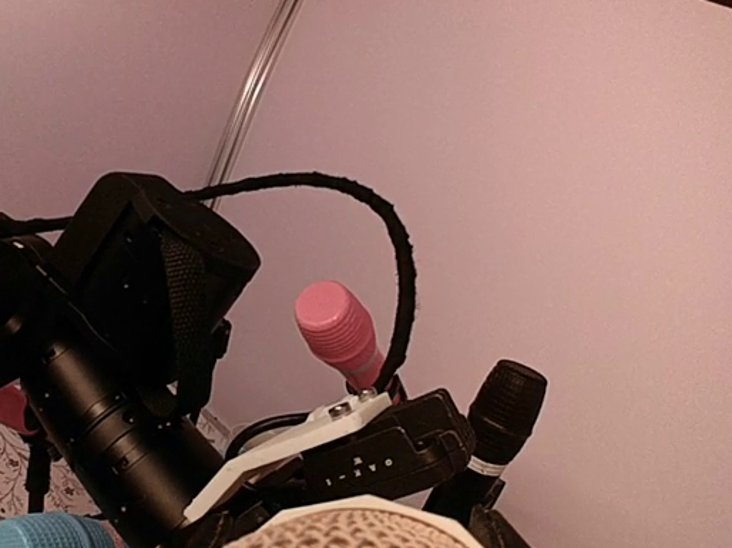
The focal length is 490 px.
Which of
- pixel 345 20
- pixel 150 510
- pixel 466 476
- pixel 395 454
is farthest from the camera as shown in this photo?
pixel 345 20

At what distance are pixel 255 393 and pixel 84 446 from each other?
71.0cm

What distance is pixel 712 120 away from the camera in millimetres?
491

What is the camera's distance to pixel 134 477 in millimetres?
154

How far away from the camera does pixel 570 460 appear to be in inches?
22.05

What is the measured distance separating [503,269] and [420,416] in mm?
532

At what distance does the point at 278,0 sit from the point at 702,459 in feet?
3.47

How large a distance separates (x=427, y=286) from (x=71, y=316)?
561mm

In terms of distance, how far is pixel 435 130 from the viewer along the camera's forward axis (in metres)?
0.70

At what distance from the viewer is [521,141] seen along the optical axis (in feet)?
2.07

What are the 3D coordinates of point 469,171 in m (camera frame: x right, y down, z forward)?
(0.147, -0.146, 0.672)

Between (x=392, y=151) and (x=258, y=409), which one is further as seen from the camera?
(x=258, y=409)

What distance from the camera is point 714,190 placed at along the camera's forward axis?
1.613 ft

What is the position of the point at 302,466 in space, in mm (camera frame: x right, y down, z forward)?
(-19, 58, 137)

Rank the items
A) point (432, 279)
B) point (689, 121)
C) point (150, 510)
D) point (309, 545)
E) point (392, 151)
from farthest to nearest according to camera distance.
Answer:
1. point (392, 151)
2. point (432, 279)
3. point (689, 121)
4. point (150, 510)
5. point (309, 545)

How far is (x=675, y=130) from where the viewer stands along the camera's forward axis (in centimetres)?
51.9

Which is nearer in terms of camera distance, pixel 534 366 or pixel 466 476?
pixel 466 476

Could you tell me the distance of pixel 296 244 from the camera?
824mm

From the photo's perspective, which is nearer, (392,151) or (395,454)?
(395,454)

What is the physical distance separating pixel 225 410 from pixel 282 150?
507 mm

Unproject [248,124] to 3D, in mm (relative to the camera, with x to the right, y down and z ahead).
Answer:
(-232, -299, 919)

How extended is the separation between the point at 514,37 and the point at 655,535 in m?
0.72

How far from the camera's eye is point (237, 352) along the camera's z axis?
0.88m
